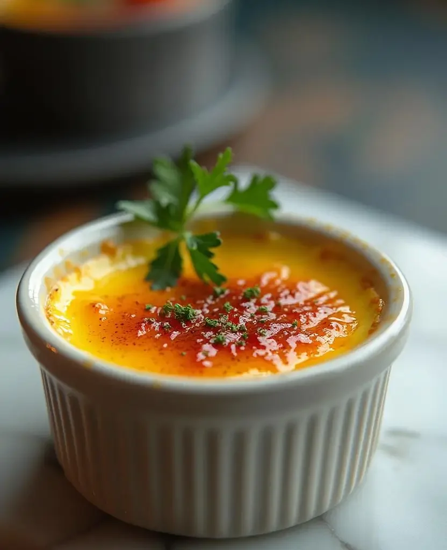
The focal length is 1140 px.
### the parsley sprig broader than 1 inch
yes

### The ramekin rim — real length?
approximately 3.3 inches

### How long is the crab brulee in actual size?
approximately 3.2 inches

### depth of the crab brulee
approximately 10.7 inches

### Kindly provide the distance between the white ramekin @ column 213, row 420 and the parsley sprig @ column 182, row 207.
approximately 3.1 inches

### How far apart, point to point, are the crab brulee @ column 225, row 319 and the ramekin rim @ column 214, row 385?
approximately 1.5 inches

